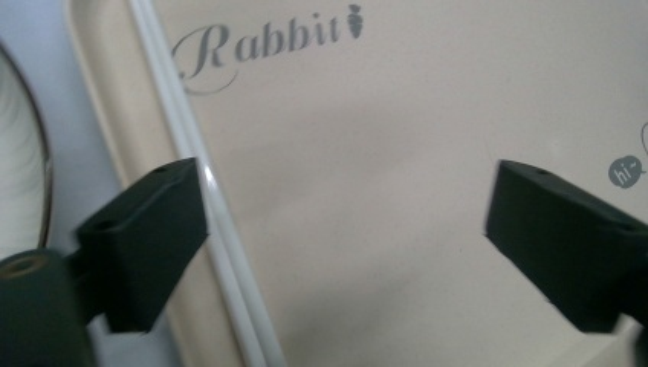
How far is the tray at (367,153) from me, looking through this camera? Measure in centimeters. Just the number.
15.7
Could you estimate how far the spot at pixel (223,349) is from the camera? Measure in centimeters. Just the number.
12.4
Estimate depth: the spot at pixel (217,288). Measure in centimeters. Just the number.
12.8
